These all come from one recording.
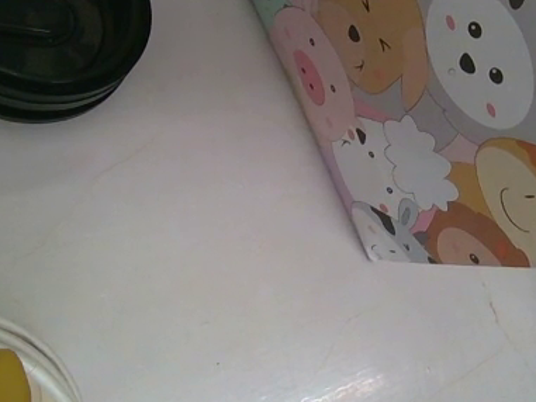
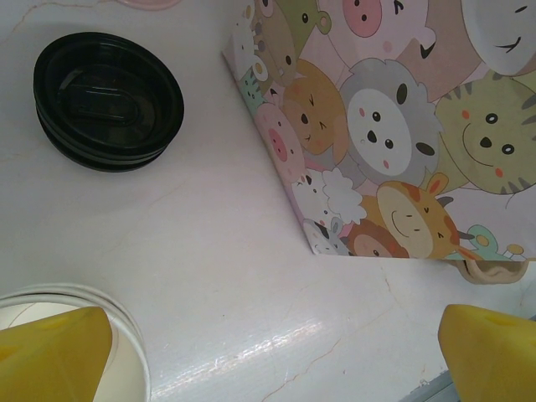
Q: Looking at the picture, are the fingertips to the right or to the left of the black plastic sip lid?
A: right
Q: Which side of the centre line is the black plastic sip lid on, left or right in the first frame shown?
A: left
